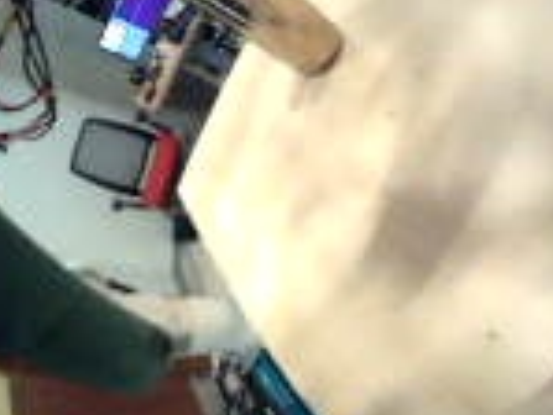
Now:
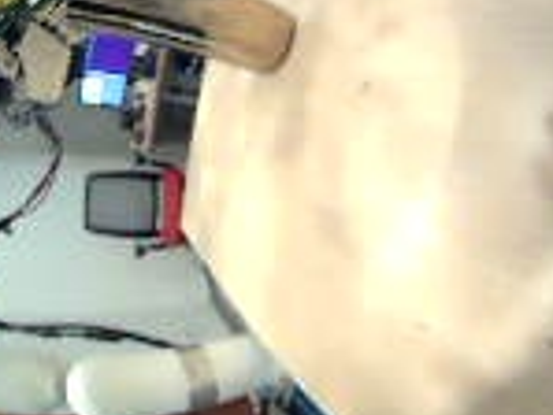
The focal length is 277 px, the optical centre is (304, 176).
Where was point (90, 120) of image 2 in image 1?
[101, 65]
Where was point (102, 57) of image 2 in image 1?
[131, 7]
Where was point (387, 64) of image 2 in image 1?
[416, 104]
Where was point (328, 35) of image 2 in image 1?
[370, 61]
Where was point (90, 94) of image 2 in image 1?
[109, 40]
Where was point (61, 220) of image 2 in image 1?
[49, 154]
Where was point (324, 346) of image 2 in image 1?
[302, 321]
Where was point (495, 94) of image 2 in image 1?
[492, 151]
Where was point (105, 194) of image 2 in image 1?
[98, 141]
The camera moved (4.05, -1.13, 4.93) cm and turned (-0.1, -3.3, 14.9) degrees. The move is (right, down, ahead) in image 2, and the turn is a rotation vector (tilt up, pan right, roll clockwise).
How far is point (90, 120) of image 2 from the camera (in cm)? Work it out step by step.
Same point in image 1: (101, 65)
Lens distortion: too large to triangulate
Estimated depth ≈ 197.0 cm
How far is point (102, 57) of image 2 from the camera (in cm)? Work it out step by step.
Same point in image 1: (131, 7)
Lens distortion: too large to triangulate
Estimated depth ≈ 151.9 cm
